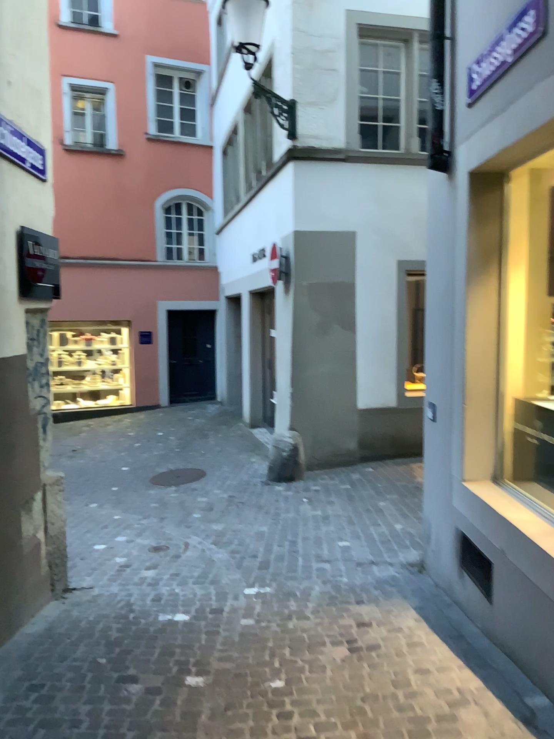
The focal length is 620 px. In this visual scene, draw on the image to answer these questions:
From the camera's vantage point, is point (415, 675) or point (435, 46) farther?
point (435, 46)

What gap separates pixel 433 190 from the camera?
3.83 m

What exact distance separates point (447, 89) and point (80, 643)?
3.64 metres

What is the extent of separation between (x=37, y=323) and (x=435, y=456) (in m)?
2.64

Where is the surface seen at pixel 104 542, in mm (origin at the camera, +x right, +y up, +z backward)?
(-1378, -1453, -4953)

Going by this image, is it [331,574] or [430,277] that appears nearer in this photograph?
[430,277]

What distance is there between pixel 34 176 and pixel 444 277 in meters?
2.49

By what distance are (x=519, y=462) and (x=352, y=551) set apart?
1.65m

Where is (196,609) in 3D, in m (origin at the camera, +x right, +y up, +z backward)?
(-0.47, -1.47, -3.66)

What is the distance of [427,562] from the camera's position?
4102mm

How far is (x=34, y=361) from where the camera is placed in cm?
384

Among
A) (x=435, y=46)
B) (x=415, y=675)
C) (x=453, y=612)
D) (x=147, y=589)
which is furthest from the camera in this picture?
(x=147, y=589)

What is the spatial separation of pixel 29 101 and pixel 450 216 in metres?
2.47

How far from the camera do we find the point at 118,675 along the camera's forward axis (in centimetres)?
279

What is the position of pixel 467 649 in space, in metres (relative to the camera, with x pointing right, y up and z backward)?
(0.91, -1.36, -2.92)

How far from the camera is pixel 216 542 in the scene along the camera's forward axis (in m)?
4.98

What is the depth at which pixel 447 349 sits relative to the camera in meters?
3.64

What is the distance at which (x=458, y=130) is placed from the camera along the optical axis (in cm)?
335

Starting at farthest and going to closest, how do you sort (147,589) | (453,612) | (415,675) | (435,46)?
(147,589), (435,46), (453,612), (415,675)

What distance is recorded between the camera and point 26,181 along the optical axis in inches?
141

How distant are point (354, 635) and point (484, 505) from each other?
95 centimetres

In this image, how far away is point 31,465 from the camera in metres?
3.59
